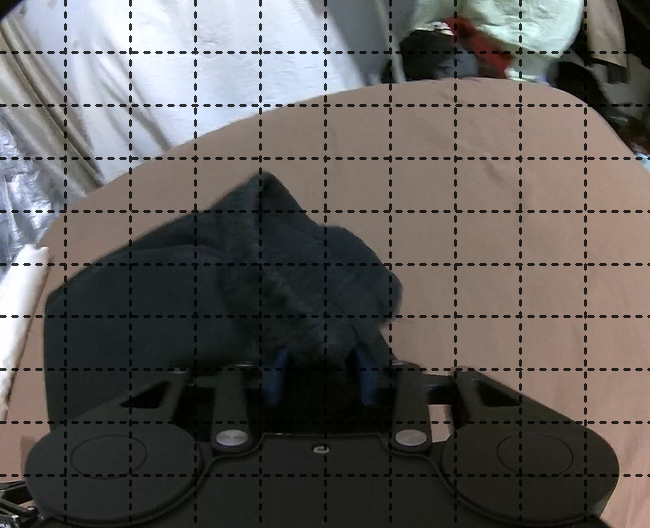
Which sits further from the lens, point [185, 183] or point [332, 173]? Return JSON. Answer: {"estimate": "point [185, 183]"}
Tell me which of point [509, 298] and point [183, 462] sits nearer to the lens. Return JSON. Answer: {"estimate": "point [183, 462]"}
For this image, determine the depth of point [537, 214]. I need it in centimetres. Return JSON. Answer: {"estimate_cm": 21.8}
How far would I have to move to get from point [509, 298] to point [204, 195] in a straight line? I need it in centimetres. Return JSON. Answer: {"estimate_cm": 37.4}
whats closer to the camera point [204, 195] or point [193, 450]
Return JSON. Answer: {"estimate": "point [193, 450]"}
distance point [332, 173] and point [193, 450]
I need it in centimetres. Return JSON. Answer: {"estimate_cm": 31.6}
